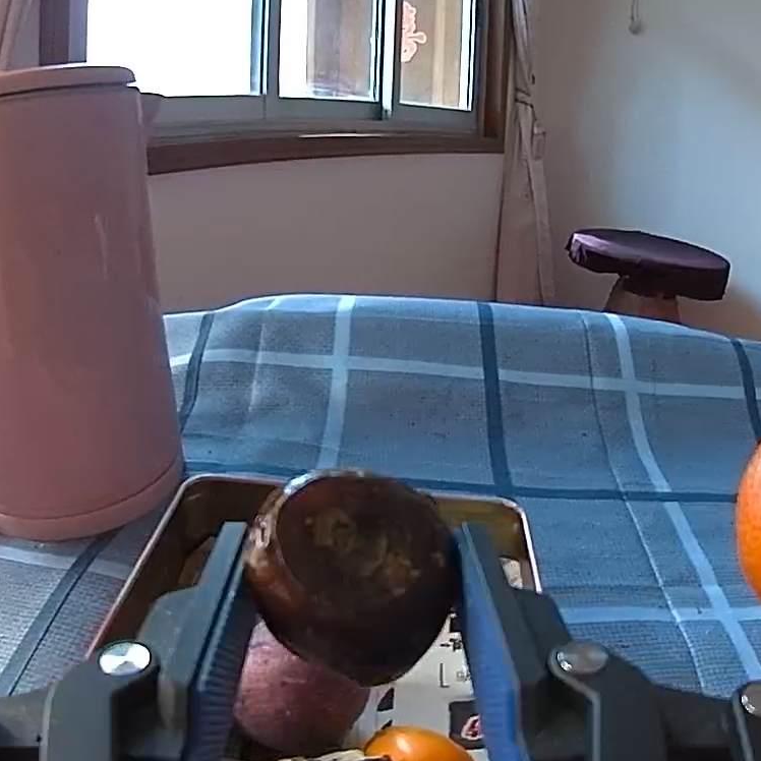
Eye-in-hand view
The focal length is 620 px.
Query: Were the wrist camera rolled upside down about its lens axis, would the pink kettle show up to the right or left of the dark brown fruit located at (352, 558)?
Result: right
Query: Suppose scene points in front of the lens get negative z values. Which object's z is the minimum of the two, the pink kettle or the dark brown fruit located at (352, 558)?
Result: the pink kettle
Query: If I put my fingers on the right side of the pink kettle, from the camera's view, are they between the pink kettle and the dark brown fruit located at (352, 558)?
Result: yes
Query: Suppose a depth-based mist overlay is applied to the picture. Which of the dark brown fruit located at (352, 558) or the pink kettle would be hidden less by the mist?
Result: the dark brown fruit
